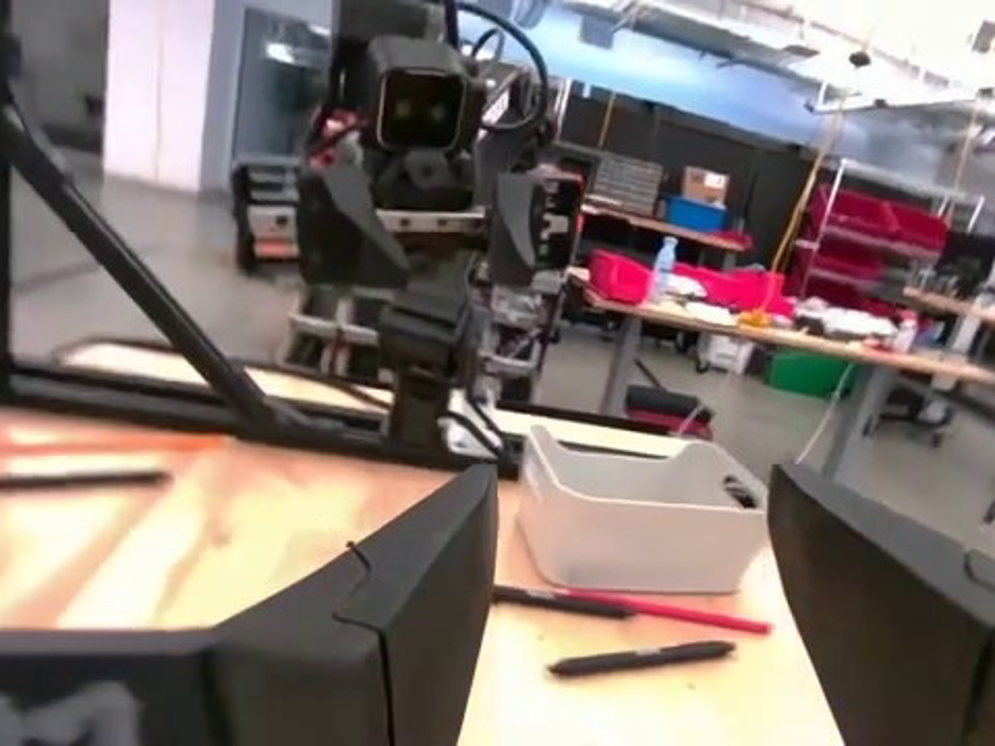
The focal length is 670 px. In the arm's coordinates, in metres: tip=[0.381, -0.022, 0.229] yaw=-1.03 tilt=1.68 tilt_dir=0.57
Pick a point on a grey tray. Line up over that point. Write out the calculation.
Grey tray: at (641, 510)
Where the gripper would land: below the picture
Offset right in the picture ≈ 0.077 m
Offset up in the picture ≈ 0.346 m
Picture right, in the arm's axes = (cos(yaw), sin(yaw)) = (cos(-1.03), sin(-1.03)) = (0.515, -0.857)
Picture up, in the arm's axes = (-sin(yaw), cos(yaw)) = (0.857, 0.515)
Move = offset right × picture right + offset up × picture up = 0.077 × (0.515, -0.857) + 0.346 × (0.857, 0.515) = (0.336, 0.112) m
Goal = tip + move = (0.381, -0.022) + (0.336, 0.112) = (0.717, 0.090) m
Length of the move = √(0.336² + 0.112²) = 0.354 m
Lined up to begin with (within 0.02 m)? 0.354 ≥ 0.02, so no
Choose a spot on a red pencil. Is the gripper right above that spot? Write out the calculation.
Red pencil: at (701, 616)
Where the gripper would land: below the picture
Offset right in the picture ≈ 0.140 m
Offset up in the picture ≈ 0.338 m
Picture right, in the arm's axes = (cos(yaw), sin(yaw)) = (cos(-1.03), sin(-1.03)) = (0.515, -0.857)
Picture up, in the arm's axes = (-sin(yaw), cos(yaw)) = (0.857, 0.515)
Move = offset right × picture right + offset up × picture up = 0.140 × (0.515, -0.857) + 0.338 × (0.857, 0.515) = (0.362, 0.054) m
Goal = tip + move = (0.381, -0.022) + (0.362, 0.054) = (0.743, 0.032) m
Length of the move = √(0.362² + 0.054²) = 0.366 m
Lined up (within 0.02 m)? 0.366 ≥ 0.02, so no
